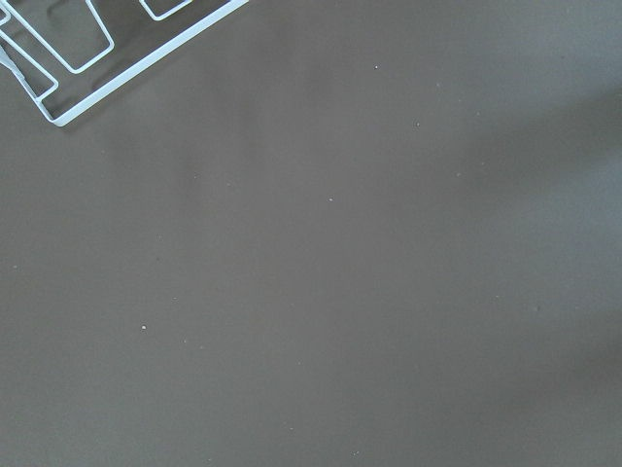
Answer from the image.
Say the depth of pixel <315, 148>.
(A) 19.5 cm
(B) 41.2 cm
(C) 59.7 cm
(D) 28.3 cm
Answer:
(B)
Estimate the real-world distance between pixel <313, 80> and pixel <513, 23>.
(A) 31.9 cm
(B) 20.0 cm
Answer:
(B)
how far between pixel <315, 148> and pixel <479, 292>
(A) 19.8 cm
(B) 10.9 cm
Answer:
(A)
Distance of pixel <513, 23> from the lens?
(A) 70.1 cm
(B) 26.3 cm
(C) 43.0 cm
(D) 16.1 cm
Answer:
(C)
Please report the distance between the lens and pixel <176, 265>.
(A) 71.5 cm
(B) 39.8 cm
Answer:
(B)
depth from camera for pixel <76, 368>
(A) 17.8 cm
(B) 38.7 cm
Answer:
(B)
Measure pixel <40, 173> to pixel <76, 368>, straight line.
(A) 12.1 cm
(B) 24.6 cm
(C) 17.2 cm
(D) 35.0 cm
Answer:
(C)
